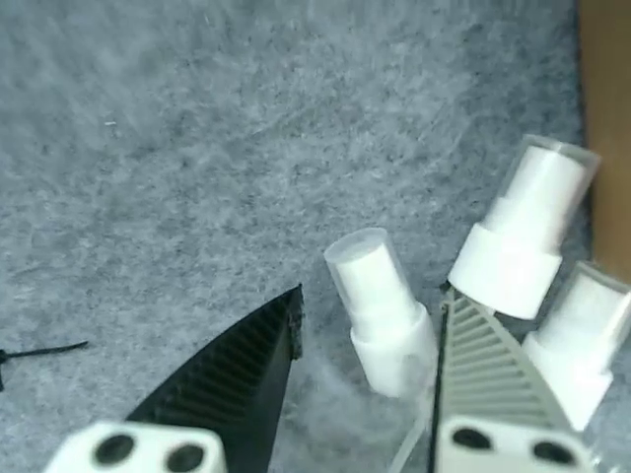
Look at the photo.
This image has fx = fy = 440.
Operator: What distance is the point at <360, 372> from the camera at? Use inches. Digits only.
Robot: 5.5
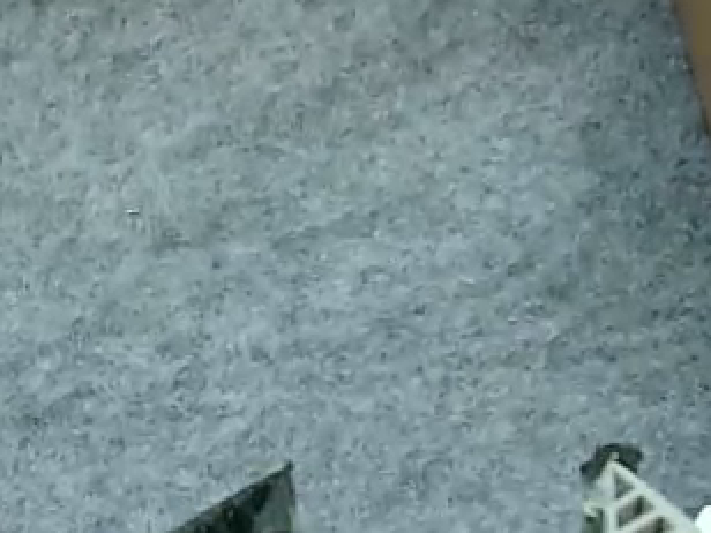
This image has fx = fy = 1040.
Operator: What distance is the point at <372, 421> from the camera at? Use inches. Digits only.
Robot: 7.9
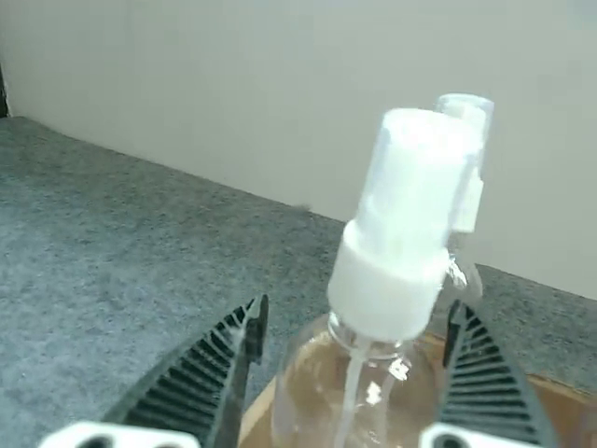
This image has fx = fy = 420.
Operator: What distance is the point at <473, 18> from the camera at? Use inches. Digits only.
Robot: 11.0
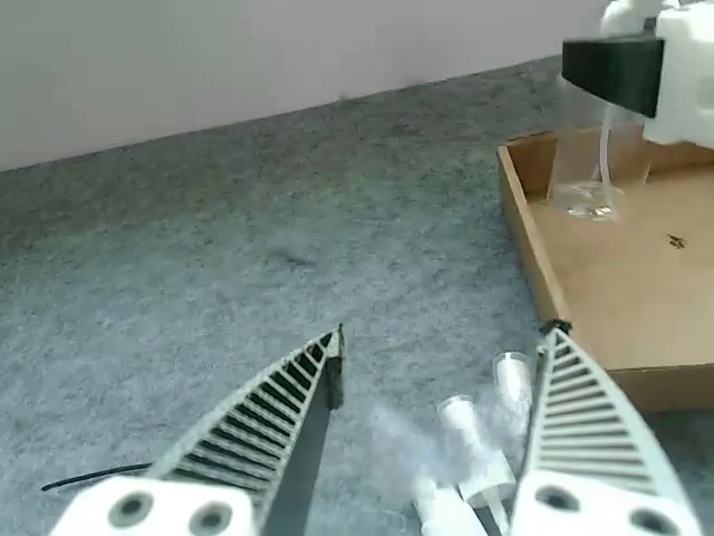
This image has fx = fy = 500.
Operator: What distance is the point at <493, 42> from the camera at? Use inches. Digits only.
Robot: 16.3
